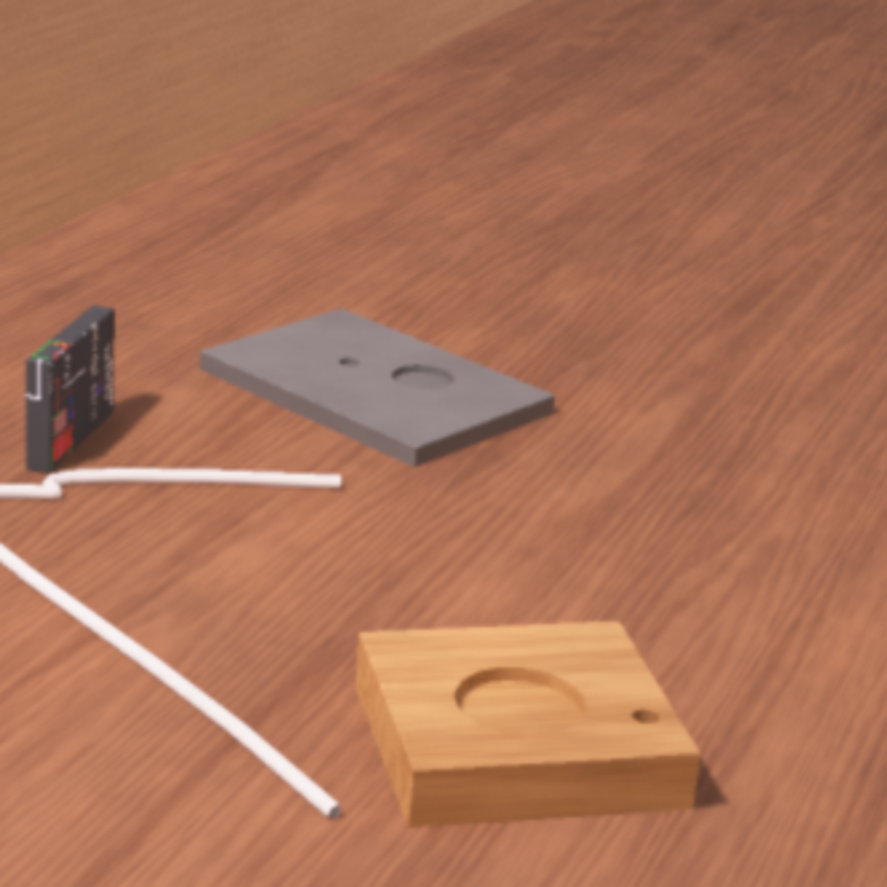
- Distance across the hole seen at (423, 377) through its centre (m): 0.029
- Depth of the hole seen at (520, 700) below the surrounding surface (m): 0.005
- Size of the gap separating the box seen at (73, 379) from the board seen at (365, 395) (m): 0.064
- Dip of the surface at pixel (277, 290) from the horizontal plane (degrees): 0
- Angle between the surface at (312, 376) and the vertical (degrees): 90
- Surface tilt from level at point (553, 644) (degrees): 0
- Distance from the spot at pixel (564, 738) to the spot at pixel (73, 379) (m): 0.301
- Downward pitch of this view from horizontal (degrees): 24
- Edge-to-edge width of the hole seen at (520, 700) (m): 0.043
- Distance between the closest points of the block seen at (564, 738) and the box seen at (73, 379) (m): 0.198
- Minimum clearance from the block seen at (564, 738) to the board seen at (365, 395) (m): 0.173
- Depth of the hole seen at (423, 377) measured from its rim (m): 0.004
